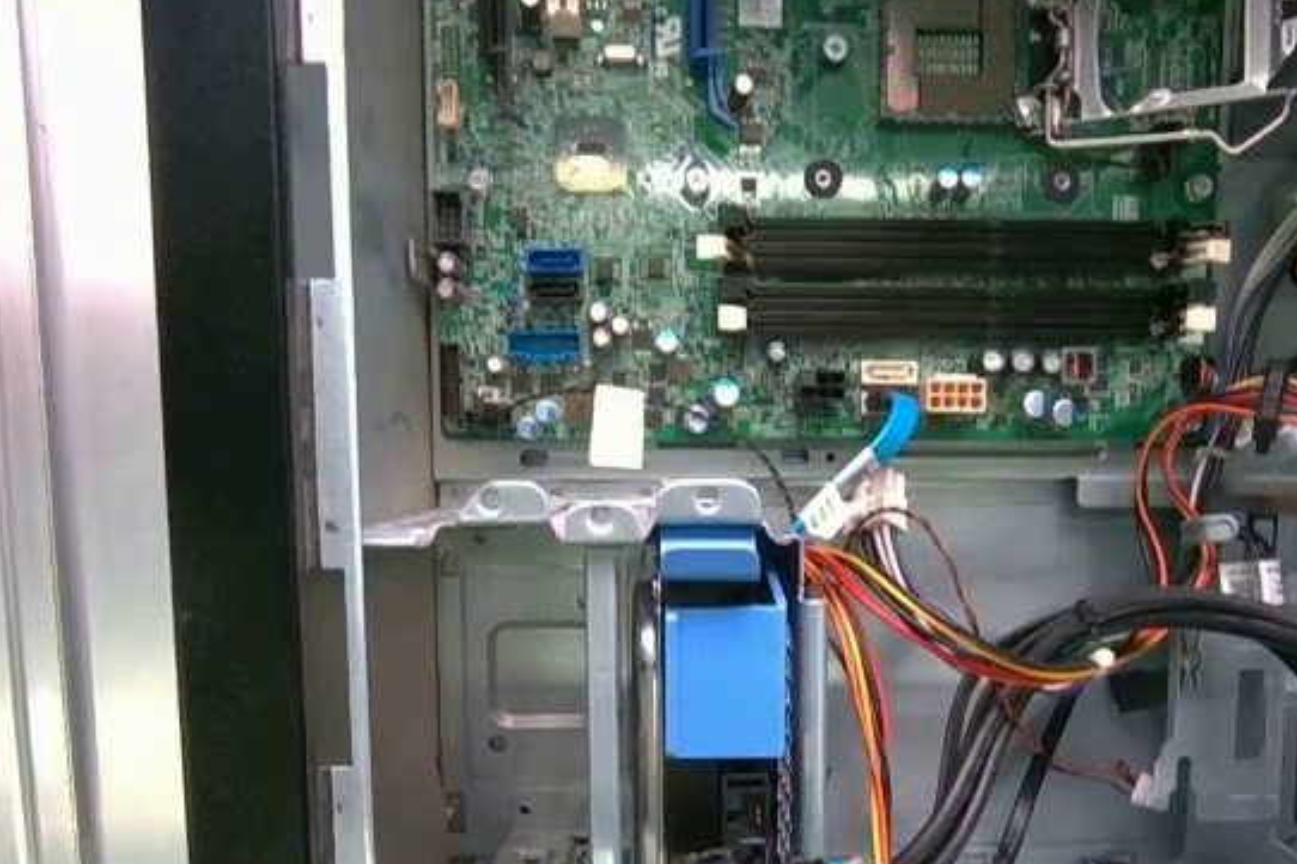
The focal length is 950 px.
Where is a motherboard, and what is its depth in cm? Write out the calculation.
Location: (766, 199)
Edges: (429, 208), (1214, 208)
Size in the image = 1214 - 429 = 785 px
True size ≈ 24.7 cm
Distance = focal length · true size / size in the image = 950 · 24.7 / 785 = 29.9 cm
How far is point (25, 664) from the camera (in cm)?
31.6
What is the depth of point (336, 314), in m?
0.147
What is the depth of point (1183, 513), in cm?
30.3
